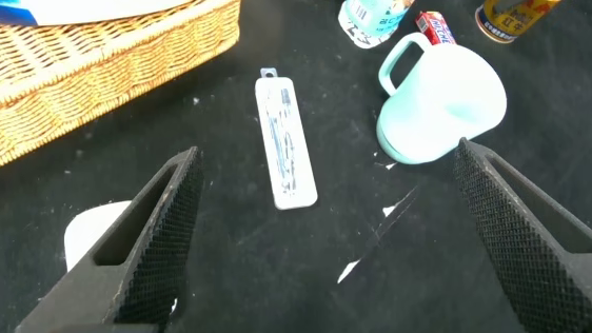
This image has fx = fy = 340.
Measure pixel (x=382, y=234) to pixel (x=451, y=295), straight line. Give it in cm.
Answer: 8.1
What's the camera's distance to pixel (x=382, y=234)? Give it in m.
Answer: 0.305
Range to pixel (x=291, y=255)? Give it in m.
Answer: 0.279
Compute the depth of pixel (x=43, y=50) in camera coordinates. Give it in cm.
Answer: 28.1
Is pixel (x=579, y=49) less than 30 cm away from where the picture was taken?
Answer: No.
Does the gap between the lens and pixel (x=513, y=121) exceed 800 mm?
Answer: No.
